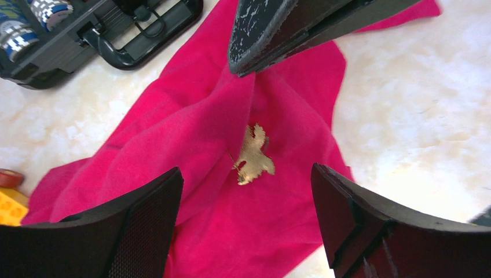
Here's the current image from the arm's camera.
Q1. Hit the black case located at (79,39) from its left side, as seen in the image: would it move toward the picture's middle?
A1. Yes

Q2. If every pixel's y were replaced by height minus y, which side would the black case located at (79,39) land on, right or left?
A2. Left

